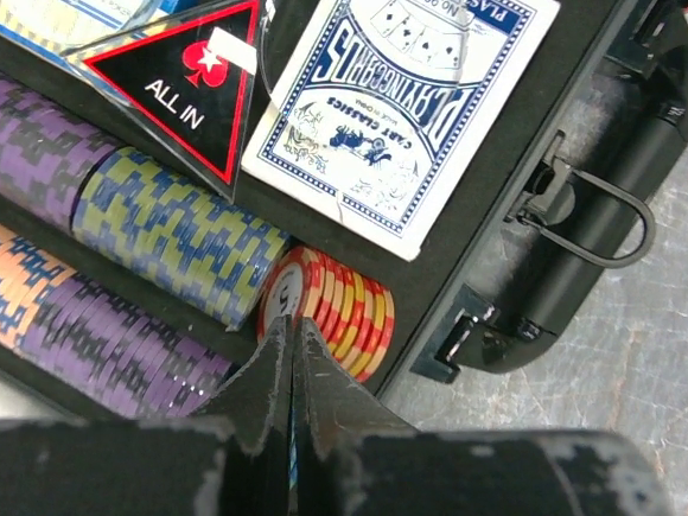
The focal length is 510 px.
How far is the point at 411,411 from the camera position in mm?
238

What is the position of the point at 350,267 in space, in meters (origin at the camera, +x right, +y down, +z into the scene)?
(0.002, 0.003, 0.178)

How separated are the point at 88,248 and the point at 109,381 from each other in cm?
4.9

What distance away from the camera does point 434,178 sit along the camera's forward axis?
16.6 centimetres

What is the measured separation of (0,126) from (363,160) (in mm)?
121

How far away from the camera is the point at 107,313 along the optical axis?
175 millimetres

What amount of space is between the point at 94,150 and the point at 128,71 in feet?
0.095

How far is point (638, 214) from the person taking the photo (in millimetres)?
204

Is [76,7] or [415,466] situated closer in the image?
[415,466]

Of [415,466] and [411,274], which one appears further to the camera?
[411,274]

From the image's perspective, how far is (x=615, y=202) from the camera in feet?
0.656

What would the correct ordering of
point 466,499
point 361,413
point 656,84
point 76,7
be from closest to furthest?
point 466,499, point 361,413, point 76,7, point 656,84

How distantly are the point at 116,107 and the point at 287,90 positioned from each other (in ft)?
0.208

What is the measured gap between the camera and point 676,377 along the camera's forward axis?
231 mm

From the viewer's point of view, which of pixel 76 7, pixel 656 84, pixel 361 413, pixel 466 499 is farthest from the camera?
pixel 656 84

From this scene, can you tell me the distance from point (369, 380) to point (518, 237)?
9.4cm

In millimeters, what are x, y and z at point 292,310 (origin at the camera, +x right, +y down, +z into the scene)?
(-17, 17, 167)

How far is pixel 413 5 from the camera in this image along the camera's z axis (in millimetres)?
156

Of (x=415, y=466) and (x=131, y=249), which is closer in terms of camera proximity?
(x=415, y=466)

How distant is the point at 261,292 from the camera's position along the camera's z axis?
174 mm

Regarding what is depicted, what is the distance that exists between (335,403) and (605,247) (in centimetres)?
15.9

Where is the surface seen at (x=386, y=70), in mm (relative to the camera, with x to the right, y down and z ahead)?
(13, -57, 160)

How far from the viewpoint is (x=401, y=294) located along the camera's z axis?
17.8 cm
